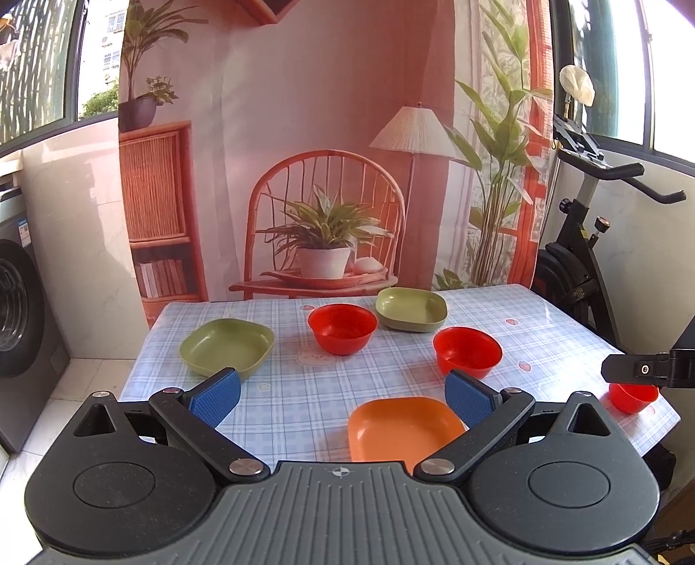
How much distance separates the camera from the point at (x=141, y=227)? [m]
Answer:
Along the camera's viewing axis, the point at (x=141, y=227) is 0.719 m out.
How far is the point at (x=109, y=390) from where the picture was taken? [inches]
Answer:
The point at (x=109, y=390) is at a depth of 41.5 in.
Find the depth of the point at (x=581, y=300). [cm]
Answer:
The camera is separated from the point at (x=581, y=300) by 87.0 cm.
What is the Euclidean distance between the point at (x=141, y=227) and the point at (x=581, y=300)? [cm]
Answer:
The segment joining the point at (x=141, y=227) and the point at (x=581, y=300) has a length of 134.9 cm.
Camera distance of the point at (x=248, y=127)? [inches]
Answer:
The distance between the lens and the point at (x=248, y=127) is 26.5 in.
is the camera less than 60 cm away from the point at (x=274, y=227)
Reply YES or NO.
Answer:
NO.
